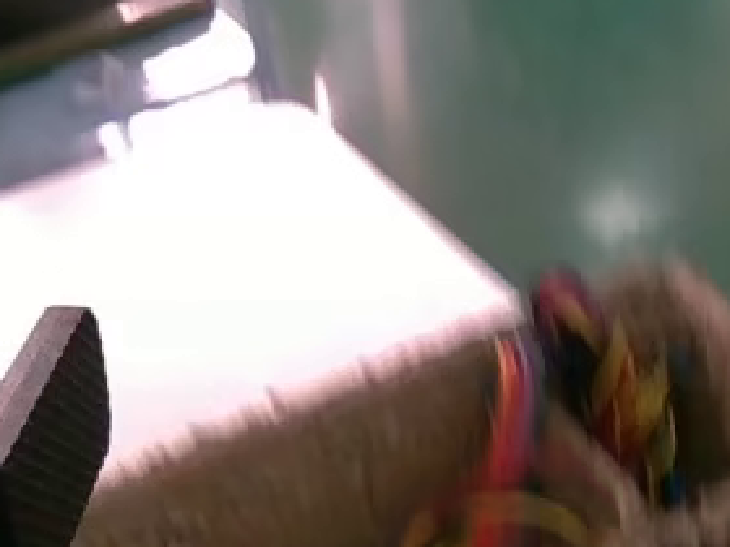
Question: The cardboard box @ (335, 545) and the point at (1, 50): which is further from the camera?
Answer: The point at (1, 50).

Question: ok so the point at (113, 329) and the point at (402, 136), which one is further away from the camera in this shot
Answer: The point at (402, 136).

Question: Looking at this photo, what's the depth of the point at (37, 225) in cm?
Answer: 103.7 cm.

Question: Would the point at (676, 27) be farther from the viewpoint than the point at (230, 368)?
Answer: Yes.

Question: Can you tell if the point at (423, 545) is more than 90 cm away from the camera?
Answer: No.

